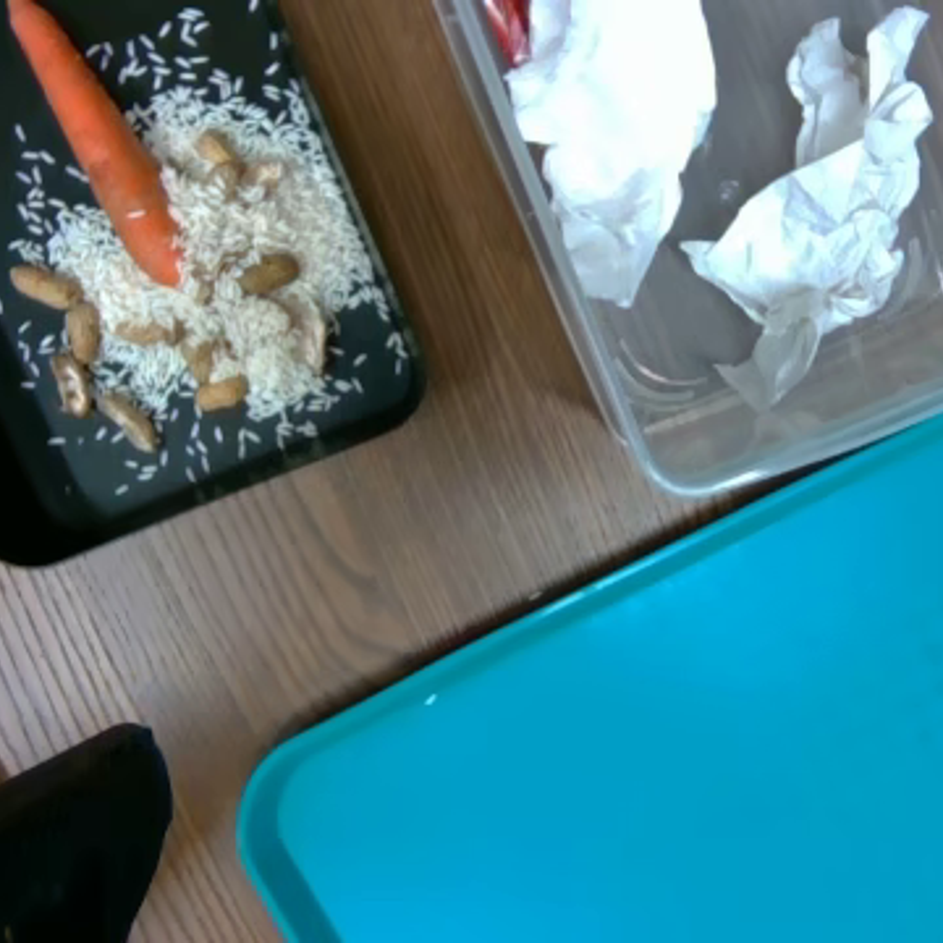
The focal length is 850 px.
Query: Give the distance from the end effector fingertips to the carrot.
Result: ~32.3 centimeters
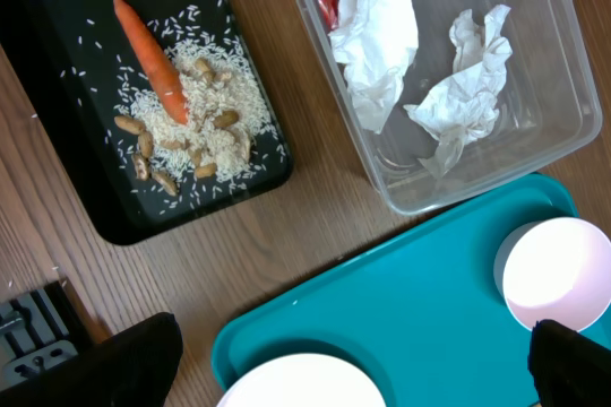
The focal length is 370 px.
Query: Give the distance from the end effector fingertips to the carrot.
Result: ~32.5 centimeters
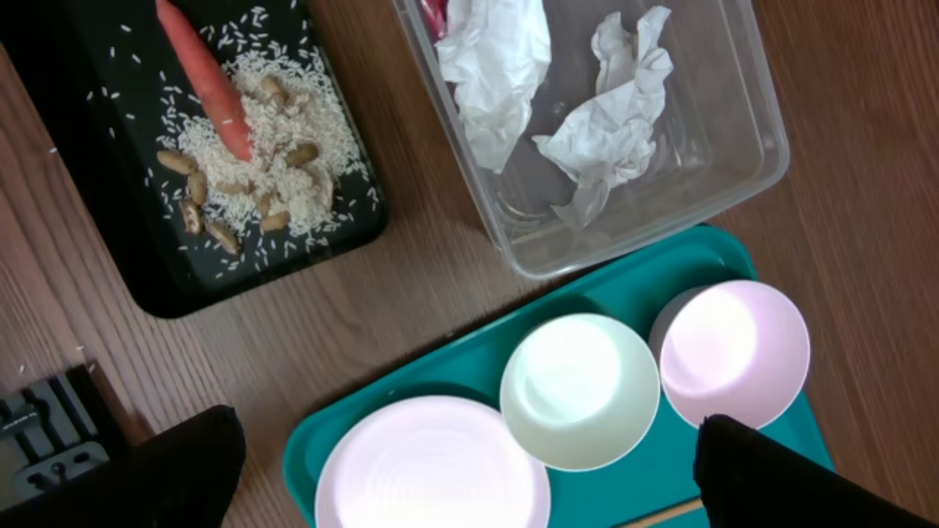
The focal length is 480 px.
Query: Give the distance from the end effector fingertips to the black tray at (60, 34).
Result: ~41.6 centimeters
